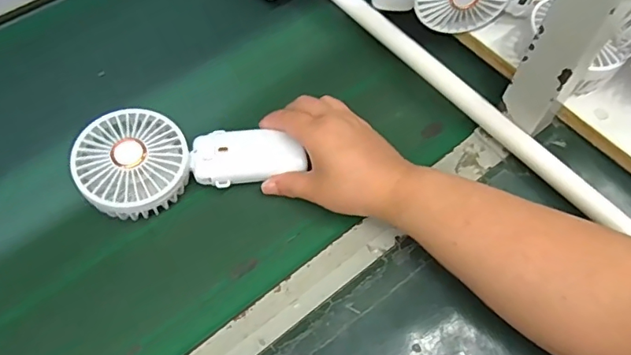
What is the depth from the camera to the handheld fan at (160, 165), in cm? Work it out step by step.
Edges: (79, 191), (282, 132)
Real size parallel to the image plane: about 17.6 cm
Size in the image = sqrt((282 - 79)^2 + (191 - 132)^2) = 211 px
Focal length: about 510 px
Distance = focal length * real size / size in the image = 510 * 17.6 / 211 = 42.5 cm
